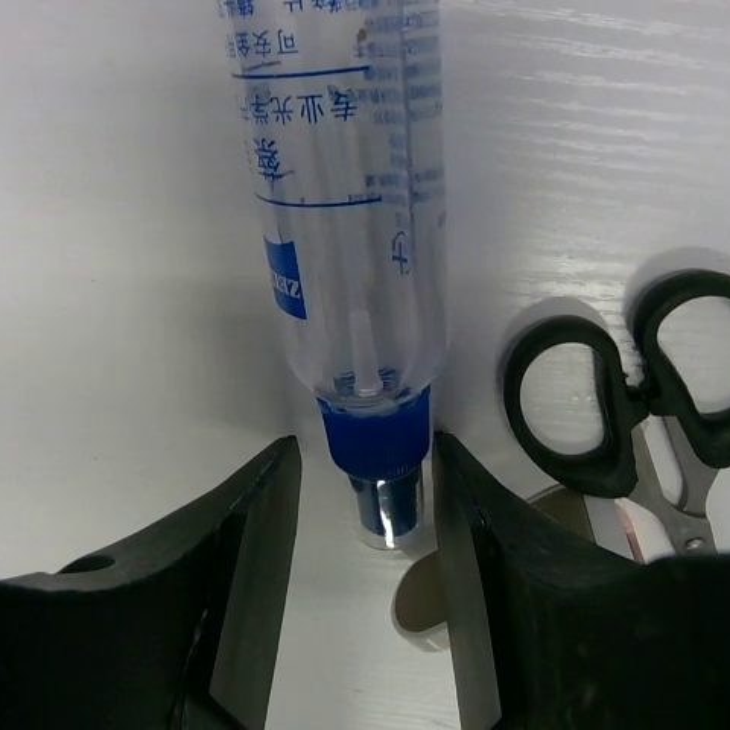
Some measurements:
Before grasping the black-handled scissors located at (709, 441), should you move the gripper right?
yes
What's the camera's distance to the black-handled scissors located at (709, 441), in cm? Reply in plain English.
The black-handled scissors located at (709, 441) lies at roughly 13.7 cm from the camera.
